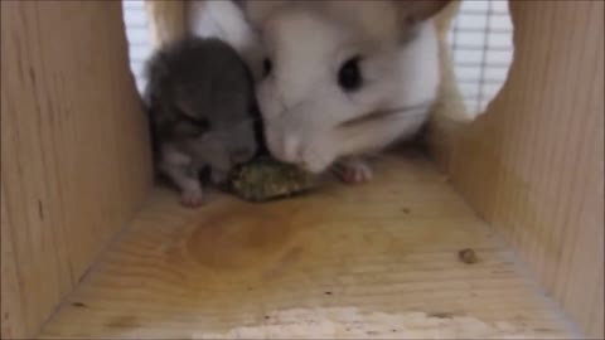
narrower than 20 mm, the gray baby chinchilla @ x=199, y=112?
no
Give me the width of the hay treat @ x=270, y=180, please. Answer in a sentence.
That'd be about 16 mm.
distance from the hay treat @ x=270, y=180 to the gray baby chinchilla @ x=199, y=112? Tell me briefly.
Roughly 38 mm.
